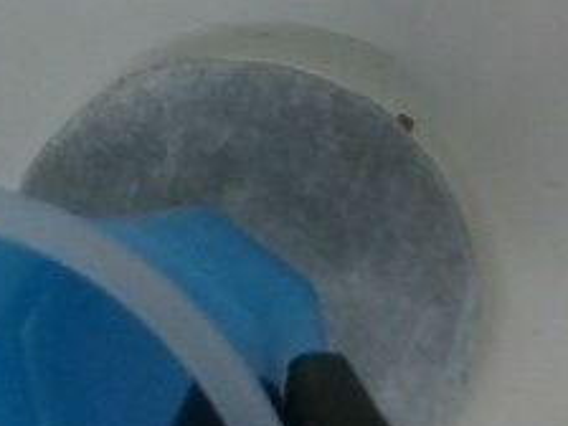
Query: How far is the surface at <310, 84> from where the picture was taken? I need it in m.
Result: roughly 0.203 metres
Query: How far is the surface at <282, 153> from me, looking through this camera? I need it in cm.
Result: roughly 20.4 centimetres
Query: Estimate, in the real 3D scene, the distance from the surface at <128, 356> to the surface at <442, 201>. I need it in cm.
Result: roughly 6.2 centimetres
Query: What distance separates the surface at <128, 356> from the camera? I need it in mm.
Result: roughly 195 millimetres
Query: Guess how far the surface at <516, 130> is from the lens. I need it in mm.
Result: roughly 209 millimetres
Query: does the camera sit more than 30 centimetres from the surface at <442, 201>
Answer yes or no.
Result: no
